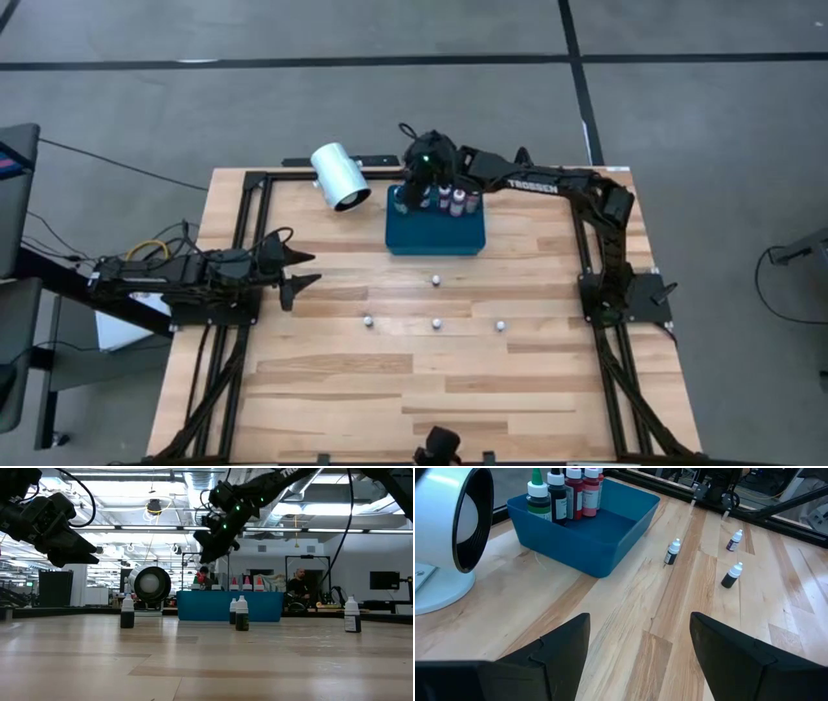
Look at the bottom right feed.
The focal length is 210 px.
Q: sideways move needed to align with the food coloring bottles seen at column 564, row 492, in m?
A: left 0.111 m
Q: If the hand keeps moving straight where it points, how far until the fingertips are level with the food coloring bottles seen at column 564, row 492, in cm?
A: 29.3 cm
